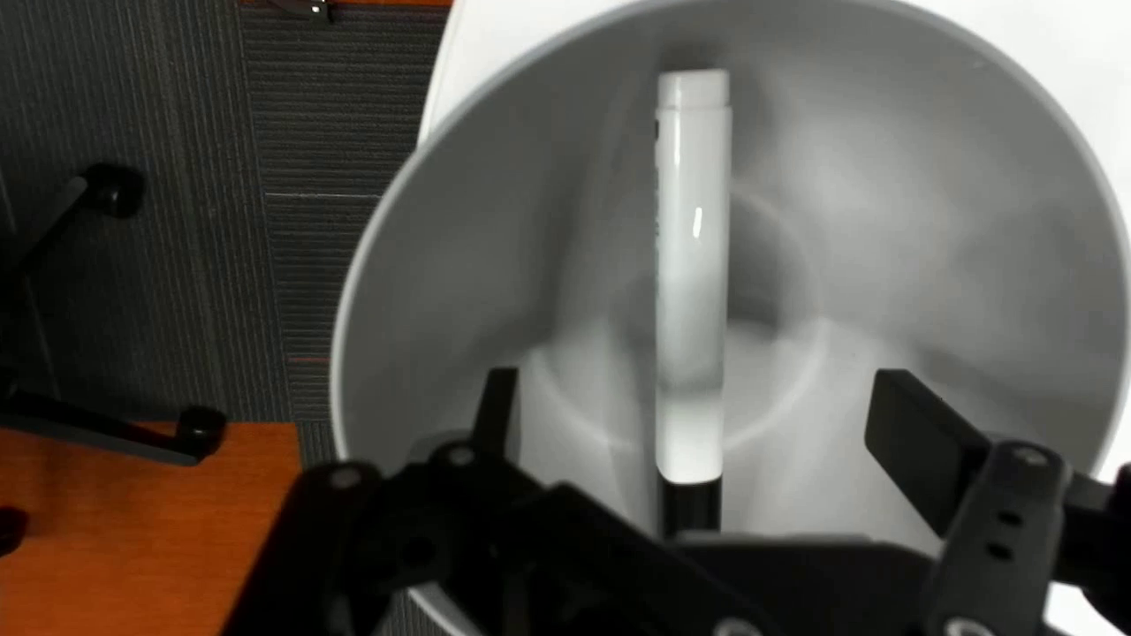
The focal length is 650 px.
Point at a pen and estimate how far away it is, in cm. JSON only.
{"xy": [691, 283], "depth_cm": 17.1}
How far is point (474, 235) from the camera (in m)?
0.16
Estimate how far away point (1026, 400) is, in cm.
16.4
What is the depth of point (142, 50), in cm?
83.2
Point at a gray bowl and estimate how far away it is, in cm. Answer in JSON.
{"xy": [937, 177], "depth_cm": 16.0}
